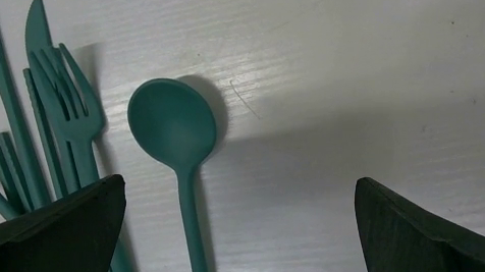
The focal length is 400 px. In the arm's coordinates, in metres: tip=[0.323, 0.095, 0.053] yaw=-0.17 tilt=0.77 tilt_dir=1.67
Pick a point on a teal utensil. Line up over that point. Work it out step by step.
Teal utensil: pixel (170, 117)
Where the gripper would land: (262, 165)
Error right in the picture ≈ -0.040 m
Error up in the picture ≈ 0.022 m
Picture right, in the arm's axes = (cos(yaw), sin(yaw)) = (cos(-0.17), sin(-0.17)) = (0.986, -0.169)
Picture up, in the arm's axes = (-sin(yaw), cos(yaw)) = (0.169, 0.986)
Move = error right × picture right + error up × picture up = -0.040 × (0.986, -0.169) + 0.022 × (0.169, 0.986) = (-0.036, 0.028) m
Target = tip + move = (0.323, 0.095) + (-0.036, 0.028) = (0.287, 0.123) m
Length of the move = √((-0.036)² + 0.028²) = 0.046 m
Lined up already (within 0.02 m)? 0.046 ≥ 0.02, so no
